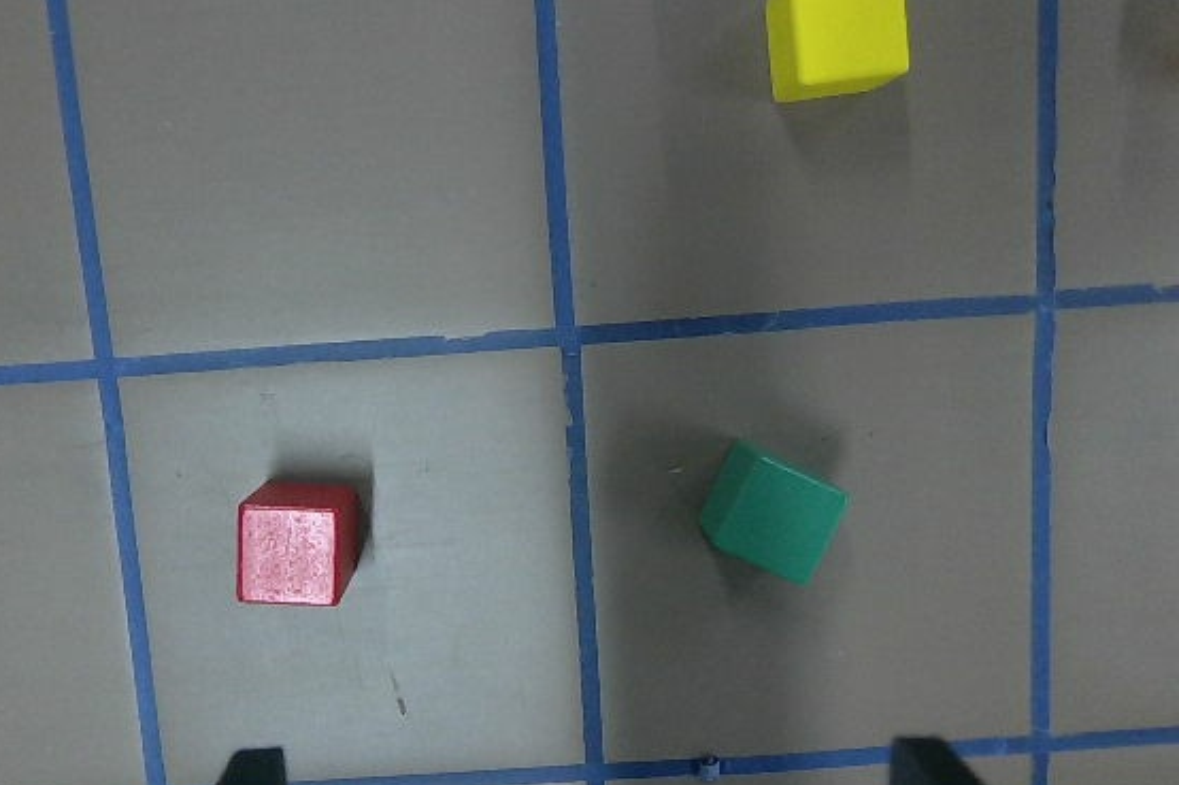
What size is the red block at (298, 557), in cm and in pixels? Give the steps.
Actual span ~ 6.0 cm
Edge pixels: (297, 602), (301, 483)
Span in pixels = sqrt((301 - 297)**2 + (602 - 483)**2) = 119 px
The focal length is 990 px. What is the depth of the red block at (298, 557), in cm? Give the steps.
Distance = focal length * actual span / span in pixels = 990 * 6.0 / 119 = 49.9 cm
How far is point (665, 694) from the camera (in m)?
0.530
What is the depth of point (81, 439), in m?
0.515
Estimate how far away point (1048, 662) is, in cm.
52.5
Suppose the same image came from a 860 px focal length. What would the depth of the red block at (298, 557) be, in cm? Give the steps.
Distance = focal length * actual span / span in pixels = 860 * 6.0 / 119 = 43.4 cm
